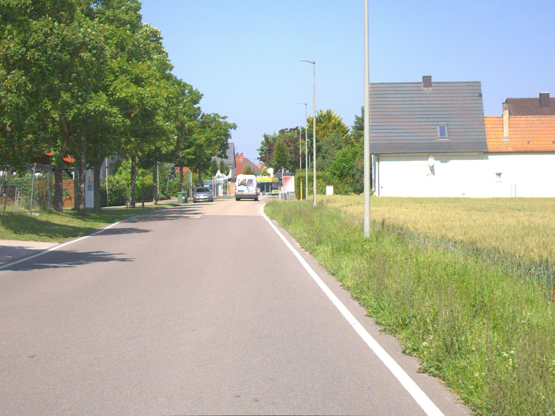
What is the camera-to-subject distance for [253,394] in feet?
28.8

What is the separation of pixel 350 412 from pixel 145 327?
518 cm

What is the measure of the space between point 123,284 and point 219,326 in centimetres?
574

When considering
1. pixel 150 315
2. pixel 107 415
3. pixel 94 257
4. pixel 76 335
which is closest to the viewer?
pixel 107 415

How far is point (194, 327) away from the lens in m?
13.0

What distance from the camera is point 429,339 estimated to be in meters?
11.4

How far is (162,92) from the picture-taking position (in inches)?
1888

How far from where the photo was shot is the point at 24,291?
55.7 ft

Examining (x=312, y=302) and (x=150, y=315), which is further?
(x=312, y=302)

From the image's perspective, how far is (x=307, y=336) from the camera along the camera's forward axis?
1225 centimetres

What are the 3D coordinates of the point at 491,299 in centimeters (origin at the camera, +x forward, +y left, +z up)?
(1290, -231, -98)

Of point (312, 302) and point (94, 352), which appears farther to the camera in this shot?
point (312, 302)

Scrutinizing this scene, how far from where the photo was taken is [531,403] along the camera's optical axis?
7167 mm

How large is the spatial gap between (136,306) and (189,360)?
4728mm

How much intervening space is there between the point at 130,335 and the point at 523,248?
723cm

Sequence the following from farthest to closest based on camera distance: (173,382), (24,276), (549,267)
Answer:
(24,276) → (549,267) → (173,382)

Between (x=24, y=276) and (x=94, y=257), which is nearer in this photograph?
(x=24, y=276)

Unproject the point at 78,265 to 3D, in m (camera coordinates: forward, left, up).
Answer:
(22.72, 3.81, -1.09)

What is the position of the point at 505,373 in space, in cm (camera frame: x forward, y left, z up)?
(812, -155, -112)

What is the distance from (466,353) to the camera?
9.46 metres

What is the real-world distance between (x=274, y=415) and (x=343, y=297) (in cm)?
852

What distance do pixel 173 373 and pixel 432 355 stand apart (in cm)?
229

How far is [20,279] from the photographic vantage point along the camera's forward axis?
19.2 meters
